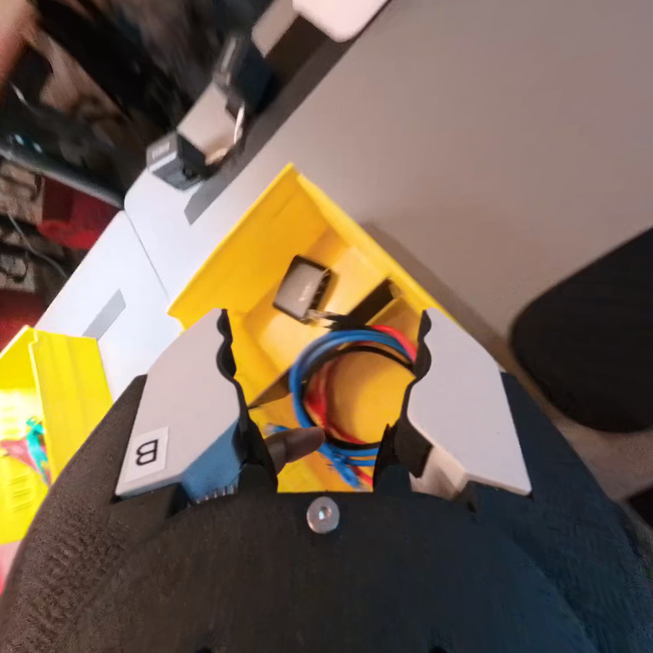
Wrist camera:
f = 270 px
* **farther item, the spot at [122, 121] vs the spot at [76, 405]:** the spot at [122, 121]
* **sensor-to-spot at [611, 487] distance:** 225 mm
* **nearest pick (the spot at [71, 76], the spot at [458, 500]):** the spot at [458, 500]
* **depth to the spot at [549, 194]:** 265 mm
* **Euclidean distance the spot at [76, 405] to the spot at [458, 500]:** 587 mm
* **estimated 3D distance, the spot at [203, 298] to the spot at [71, 76]:** 3300 mm
